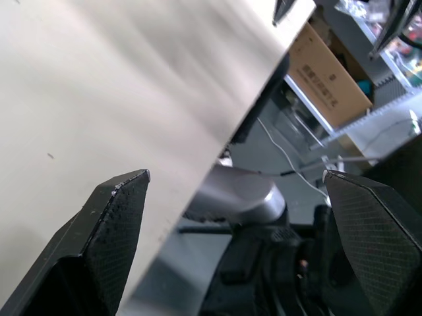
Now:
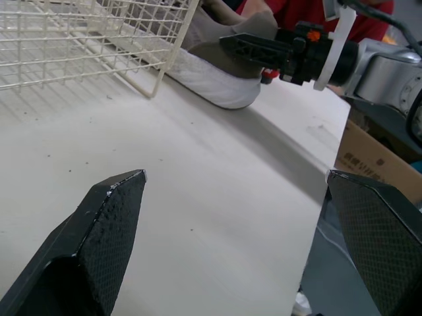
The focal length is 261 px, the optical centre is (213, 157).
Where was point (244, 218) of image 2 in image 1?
[213, 59]
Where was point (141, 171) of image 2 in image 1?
on the gripper
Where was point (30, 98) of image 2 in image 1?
out of view
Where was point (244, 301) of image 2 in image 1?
[210, 103]
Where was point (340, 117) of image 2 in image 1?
[303, 12]
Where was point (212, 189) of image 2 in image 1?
[190, 34]
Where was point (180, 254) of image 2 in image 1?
[168, 66]
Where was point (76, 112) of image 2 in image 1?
out of view
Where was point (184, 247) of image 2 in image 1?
[171, 63]
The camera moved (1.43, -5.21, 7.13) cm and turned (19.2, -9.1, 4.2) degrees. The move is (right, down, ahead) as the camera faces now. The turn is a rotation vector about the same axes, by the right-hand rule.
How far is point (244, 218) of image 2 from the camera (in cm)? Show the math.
In image 1: (213, 59)
Lens distortion: small
With the camera's turn undone = (213, 59) rotated by (-19.2, 9.1, -4.2) degrees = (250, 149)
Disparity in y = 149 - 218 = -69 px
Pixels from centre = 149 - 157 = -8 px
Depth = (focal length * move down - pixels from centre * move ahead) / disparity = (261 * (-5.21) - (-8) * 7.13) / (-69) = (-1359.81 - (-57.04)) / (-69) = -1302.77 / (-69) = 18.9 cm
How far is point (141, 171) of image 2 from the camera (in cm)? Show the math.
In image 1: it moves with the camera, so can't triangulate
Estimated depth: about 9.7 cm
